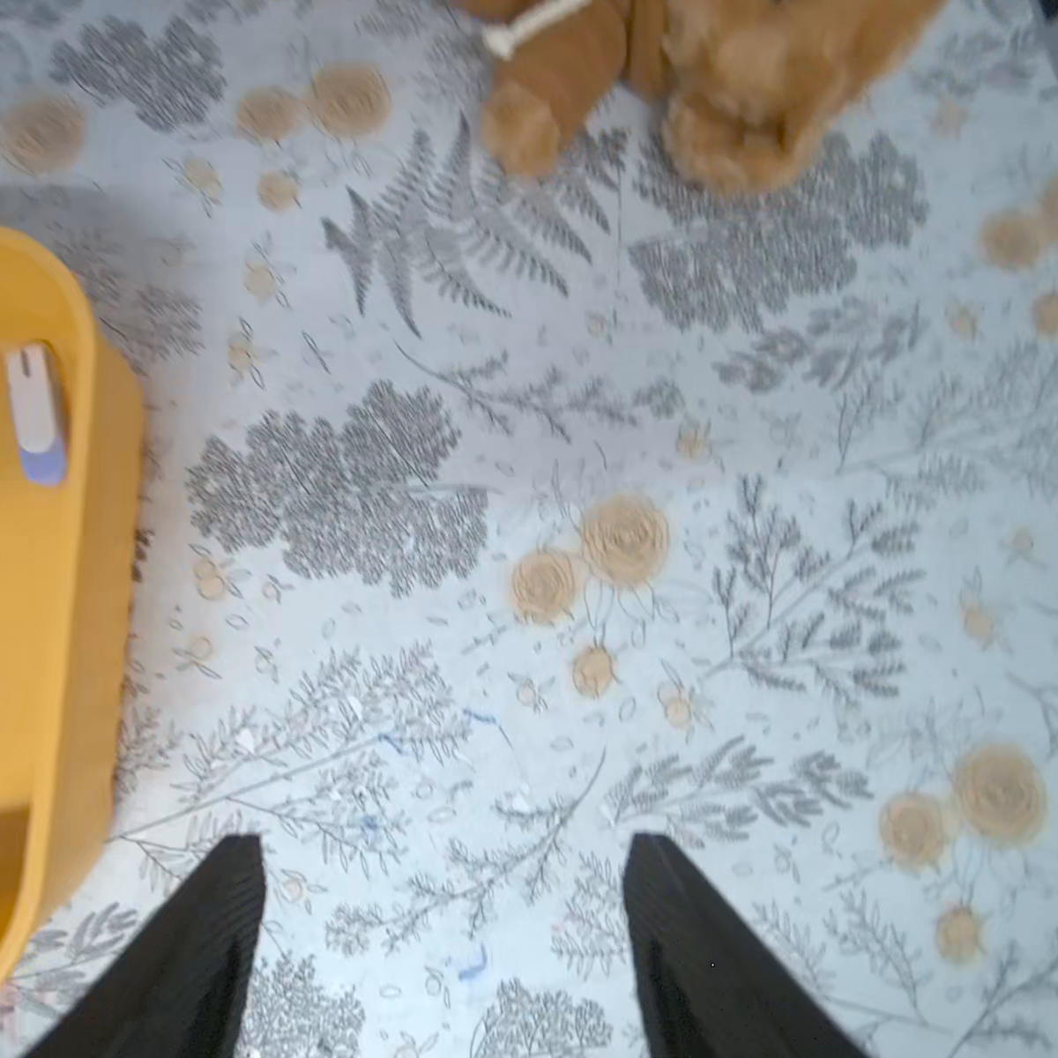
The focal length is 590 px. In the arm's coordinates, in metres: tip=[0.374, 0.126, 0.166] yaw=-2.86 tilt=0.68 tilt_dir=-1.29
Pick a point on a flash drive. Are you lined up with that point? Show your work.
Flash drive: pixel (31, 368)
Spot straight below the gripper: (442, 744)
Offset right in the picture ≈ -0.176 m
Offset up in the picture ≈ 0.143 m
Picture right, in the arm's axes = (cos(yaw), sin(yaw)) = (cos(-2.86), sin(-2.86)) = (-0.961, -0.278)
Picture up, in the arm's axes = (-sin(yaw), cos(yaw)) = (0.278, -0.961)
Move = offset right × picture right + offset up × picture up = -0.176 × (-0.961, -0.278) + 0.143 × (0.278, -0.961) = (0.209, -0.088) m
Goal = tip + move = (0.374, 0.126) + (0.209, -0.088) = (0.583, 0.038) m
Distance to move = √(0.209² + (-0.088)²) = 0.227 m
Lined up (within 0.02 m)? 0.227 ≥ 0.02, so no
